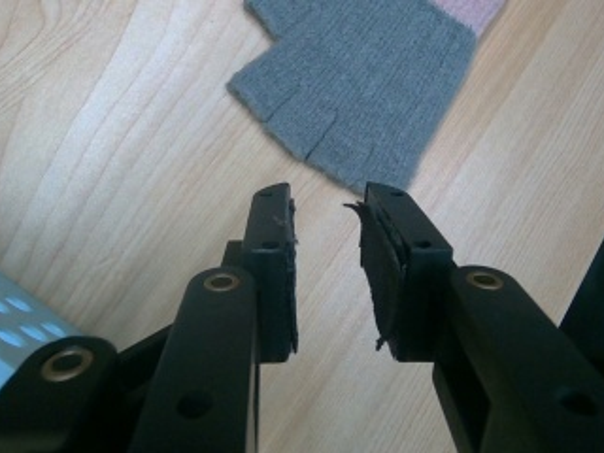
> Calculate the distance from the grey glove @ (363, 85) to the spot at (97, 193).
128 mm
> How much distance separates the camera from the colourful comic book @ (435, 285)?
colourful comic book not found
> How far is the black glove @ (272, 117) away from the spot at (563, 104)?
can't see any black glove
